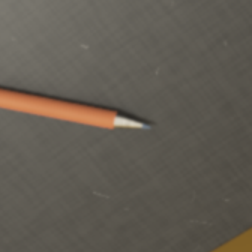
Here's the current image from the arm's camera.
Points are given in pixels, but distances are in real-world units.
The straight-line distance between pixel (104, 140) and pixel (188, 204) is five centimetres.
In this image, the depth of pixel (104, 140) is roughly thirty centimetres.
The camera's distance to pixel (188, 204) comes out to thirty-one centimetres.
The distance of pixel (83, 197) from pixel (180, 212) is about five centimetres.
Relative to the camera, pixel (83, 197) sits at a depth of thirty-one centimetres.
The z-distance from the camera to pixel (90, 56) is twenty-eight centimetres.
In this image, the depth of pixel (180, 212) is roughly thirty-one centimetres.
